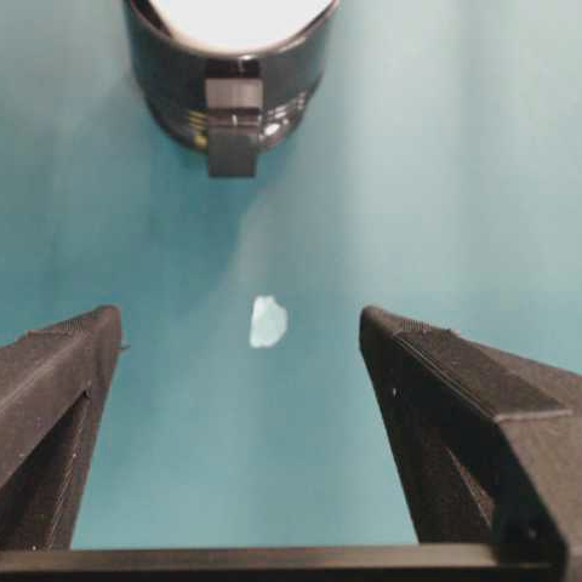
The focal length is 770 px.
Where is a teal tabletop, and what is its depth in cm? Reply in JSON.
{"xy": [511, 181], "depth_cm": 28.7}
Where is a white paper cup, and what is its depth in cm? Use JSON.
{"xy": [237, 18], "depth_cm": 21.7}
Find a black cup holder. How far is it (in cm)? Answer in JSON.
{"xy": [229, 85], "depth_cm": 21.8}
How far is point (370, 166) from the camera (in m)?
0.286
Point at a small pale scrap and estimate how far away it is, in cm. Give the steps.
Pixel: (269, 321)
Opposite edges: (268, 295), (268, 348)
Span in the image = 348 - 295 = 53 px
Actual span ≈ 1.9 cm
Depth = focal length * actual span / span in the image = 770 * 1.9 / 53 = 27.6 cm
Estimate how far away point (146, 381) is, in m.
0.256
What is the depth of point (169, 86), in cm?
24.3
